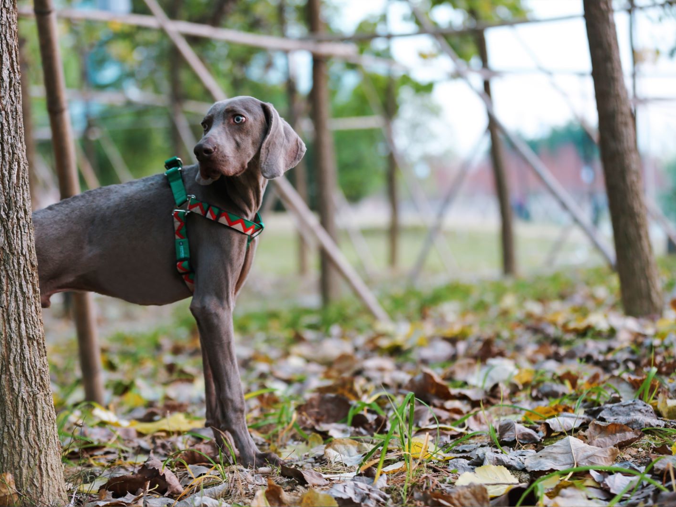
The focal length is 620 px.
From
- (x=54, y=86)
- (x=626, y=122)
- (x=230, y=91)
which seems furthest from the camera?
(x=230, y=91)

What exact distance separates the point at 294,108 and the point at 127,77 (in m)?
9.42

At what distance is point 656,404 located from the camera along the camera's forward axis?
2.81 meters

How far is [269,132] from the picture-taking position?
2.69 meters

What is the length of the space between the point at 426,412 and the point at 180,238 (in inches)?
58.0

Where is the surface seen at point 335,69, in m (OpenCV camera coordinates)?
(-0.09, -5.86, 19.85)

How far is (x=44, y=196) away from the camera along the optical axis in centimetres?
1252

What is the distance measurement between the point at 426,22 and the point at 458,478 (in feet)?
22.8

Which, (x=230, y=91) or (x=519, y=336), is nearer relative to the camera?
(x=519, y=336)

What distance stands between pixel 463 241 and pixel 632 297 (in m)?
20.9

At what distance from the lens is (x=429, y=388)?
341 centimetres

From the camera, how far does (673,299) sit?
4.88 meters

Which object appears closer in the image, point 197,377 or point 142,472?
point 142,472

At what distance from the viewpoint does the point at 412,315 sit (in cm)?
711

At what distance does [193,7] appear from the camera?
1381 cm

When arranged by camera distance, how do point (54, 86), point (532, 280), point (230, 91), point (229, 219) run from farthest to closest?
point (230, 91) → point (532, 280) → point (54, 86) → point (229, 219)

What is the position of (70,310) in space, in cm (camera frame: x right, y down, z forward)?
(-404, 86, 932)

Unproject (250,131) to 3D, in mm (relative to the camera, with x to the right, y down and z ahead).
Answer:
(-375, -526, 2680)

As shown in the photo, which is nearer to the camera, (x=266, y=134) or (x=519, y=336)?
(x=266, y=134)

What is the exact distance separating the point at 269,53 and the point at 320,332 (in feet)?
31.9

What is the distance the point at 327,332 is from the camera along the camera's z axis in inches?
251

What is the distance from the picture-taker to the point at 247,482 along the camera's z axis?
2.40 metres

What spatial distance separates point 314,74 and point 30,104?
11.0 ft
